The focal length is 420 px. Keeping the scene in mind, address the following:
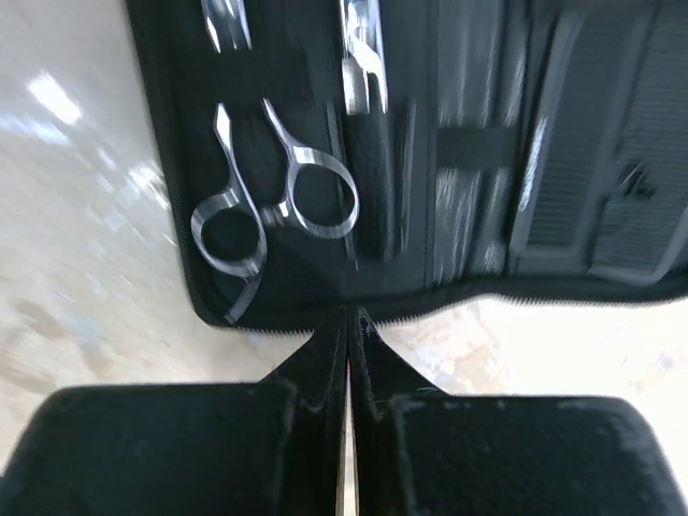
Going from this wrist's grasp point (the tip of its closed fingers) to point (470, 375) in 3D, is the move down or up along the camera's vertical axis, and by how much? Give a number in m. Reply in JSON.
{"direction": "down", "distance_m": 0.036}

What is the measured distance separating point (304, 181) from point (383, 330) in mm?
74

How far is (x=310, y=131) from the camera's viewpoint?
13.7 cm

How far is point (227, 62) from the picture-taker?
4.96 inches

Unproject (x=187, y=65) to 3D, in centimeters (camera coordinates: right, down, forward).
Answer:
(-4.9, -5.9, 12.5)

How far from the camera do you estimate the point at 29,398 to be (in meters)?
0.155

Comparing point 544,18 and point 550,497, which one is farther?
point 544,18

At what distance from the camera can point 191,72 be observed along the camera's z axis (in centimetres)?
12.6

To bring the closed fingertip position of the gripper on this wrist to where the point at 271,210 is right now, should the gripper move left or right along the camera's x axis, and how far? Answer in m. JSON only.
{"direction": "left", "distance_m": 0.026}

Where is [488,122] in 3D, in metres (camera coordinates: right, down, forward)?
(0.048, -0.050, 0.148)

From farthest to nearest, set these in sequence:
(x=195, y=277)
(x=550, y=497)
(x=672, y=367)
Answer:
(x=672, y=367) > (x=195, y=277) > (x=550, y=497)

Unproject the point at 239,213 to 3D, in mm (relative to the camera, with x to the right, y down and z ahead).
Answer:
(-38, -17, 142)

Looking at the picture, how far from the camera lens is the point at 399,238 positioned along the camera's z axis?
0.518 ft

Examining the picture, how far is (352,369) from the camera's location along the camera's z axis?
0.090 meters

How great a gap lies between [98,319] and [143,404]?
139 millimetres

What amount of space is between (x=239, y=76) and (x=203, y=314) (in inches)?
3.29

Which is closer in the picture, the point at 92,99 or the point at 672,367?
the point at 92,99

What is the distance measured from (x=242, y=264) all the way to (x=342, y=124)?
60 mm

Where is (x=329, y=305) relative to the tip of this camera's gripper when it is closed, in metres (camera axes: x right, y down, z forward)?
(-0.008, -0.002, 0.015)

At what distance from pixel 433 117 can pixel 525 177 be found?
0.044 m

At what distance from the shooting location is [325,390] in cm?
7.6

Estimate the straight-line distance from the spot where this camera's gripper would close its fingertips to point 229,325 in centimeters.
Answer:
4.7

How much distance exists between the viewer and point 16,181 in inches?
5.08

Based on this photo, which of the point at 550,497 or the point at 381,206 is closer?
the point at 550,497

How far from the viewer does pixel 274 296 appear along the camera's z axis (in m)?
0.159

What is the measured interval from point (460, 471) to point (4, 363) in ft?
0.583

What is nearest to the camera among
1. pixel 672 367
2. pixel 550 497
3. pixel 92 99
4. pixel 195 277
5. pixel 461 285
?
pixel 550 497
